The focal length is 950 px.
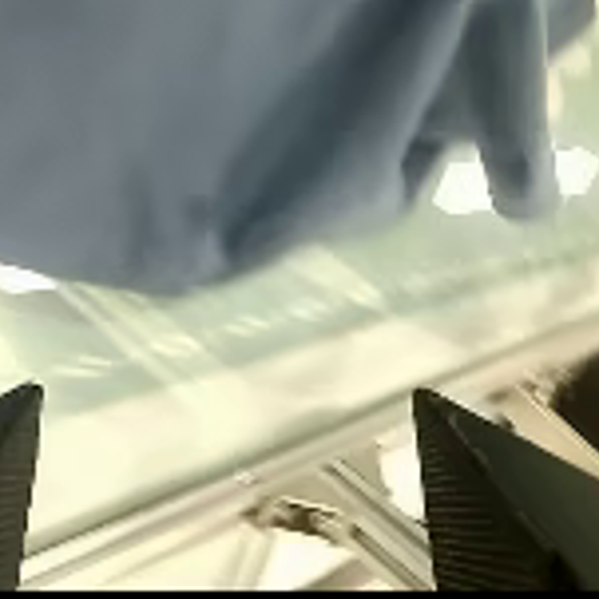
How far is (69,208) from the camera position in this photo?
25.4cm

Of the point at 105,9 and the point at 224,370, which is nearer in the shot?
the point at 105,9

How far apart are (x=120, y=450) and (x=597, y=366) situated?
325 millimetres

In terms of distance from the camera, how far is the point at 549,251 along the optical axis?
533 millimetres

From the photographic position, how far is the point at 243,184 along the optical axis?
30.6 cm

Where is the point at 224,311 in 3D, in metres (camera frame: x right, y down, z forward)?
(-0.027, 0.004, 0.335)

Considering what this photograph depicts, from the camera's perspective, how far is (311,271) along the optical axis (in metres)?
0.364

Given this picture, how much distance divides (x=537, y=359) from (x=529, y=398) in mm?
28

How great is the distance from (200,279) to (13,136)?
0.098m

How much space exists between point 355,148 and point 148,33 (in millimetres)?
115

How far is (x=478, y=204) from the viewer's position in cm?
44.1

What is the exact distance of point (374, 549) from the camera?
0.386 metres

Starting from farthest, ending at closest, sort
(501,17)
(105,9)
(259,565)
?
1. (259,565)
2. (501,17)
3. (105,9)

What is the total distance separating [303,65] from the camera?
299mm

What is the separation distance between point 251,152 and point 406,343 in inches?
7.21

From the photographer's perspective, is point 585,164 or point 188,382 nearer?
point 188,382

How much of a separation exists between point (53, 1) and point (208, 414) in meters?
0.183

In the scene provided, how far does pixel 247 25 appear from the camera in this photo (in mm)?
272

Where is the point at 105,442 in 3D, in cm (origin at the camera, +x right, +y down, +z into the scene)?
(-6.6, 4.9, 32.2)

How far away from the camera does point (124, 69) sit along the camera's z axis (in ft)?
0.805

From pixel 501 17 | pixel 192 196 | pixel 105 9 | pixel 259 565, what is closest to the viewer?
pixel 105 9

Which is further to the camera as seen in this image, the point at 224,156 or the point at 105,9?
the point at 224,156

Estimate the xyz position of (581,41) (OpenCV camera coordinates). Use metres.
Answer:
(0.126, -0.116, 0.432)
